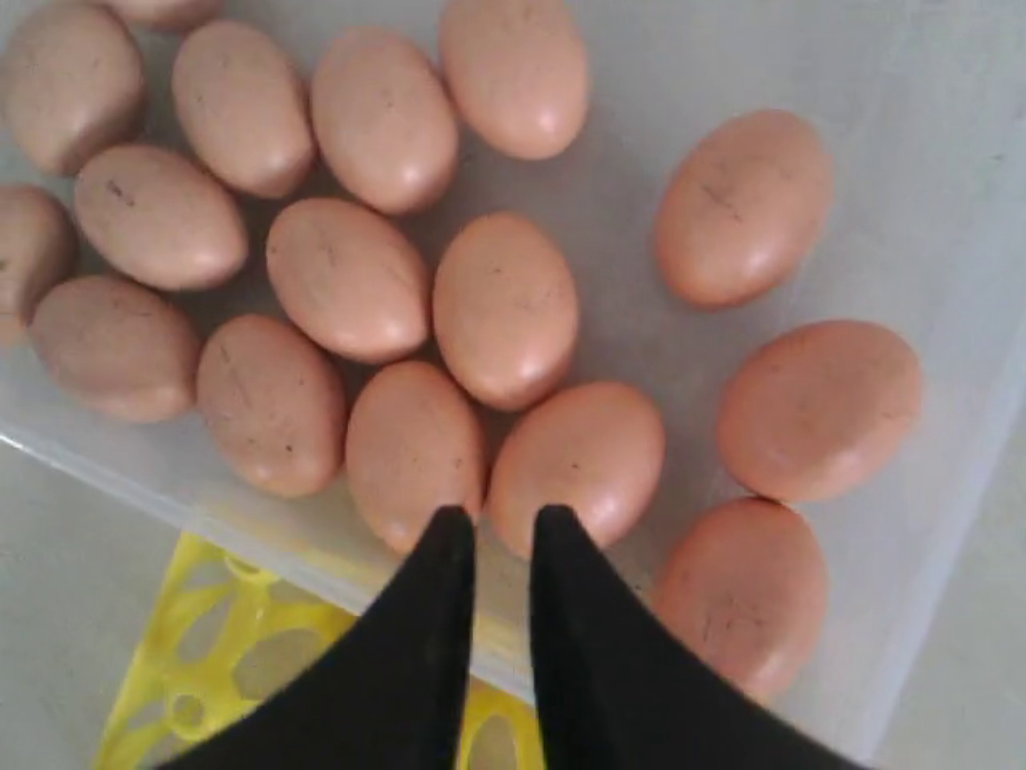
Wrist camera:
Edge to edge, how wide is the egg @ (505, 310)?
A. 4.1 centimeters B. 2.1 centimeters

A

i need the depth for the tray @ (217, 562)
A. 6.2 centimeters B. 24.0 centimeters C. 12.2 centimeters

B

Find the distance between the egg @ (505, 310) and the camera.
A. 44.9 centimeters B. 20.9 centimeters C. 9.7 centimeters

B

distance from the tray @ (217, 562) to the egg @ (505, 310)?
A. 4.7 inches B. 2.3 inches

A

